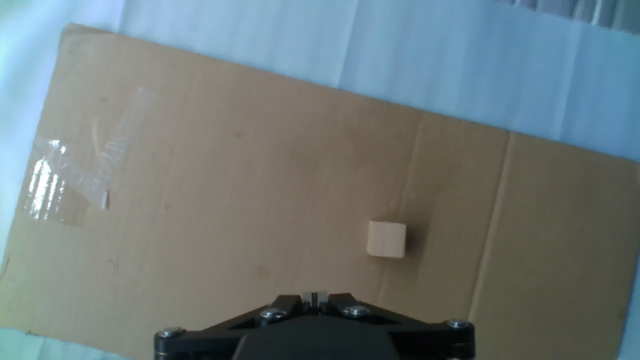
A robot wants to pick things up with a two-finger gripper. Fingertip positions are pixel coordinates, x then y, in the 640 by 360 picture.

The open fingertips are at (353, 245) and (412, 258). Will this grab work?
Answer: Yes

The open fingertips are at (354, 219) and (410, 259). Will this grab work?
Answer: Yes

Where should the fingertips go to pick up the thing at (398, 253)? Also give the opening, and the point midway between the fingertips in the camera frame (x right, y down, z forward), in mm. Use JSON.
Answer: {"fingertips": [[356, 236], [411, 240]], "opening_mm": 51, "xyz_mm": [57, 58, 420]}

